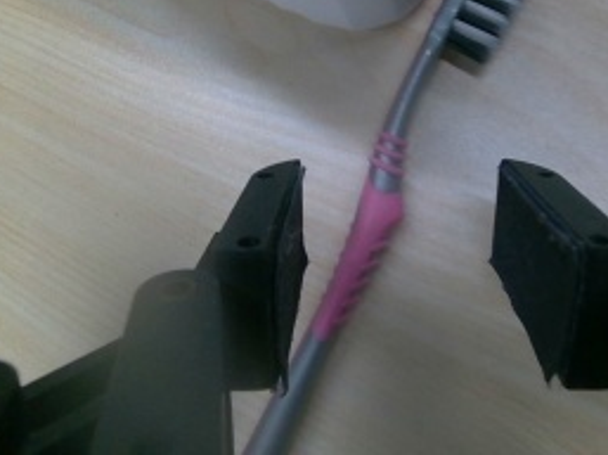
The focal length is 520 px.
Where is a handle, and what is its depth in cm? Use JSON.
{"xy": [382, 204], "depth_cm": 12.4}
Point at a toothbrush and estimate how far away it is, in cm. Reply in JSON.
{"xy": [481, 1], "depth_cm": 13.5}
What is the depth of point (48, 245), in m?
0.151
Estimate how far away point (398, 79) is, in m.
0.139
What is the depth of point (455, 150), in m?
0.133
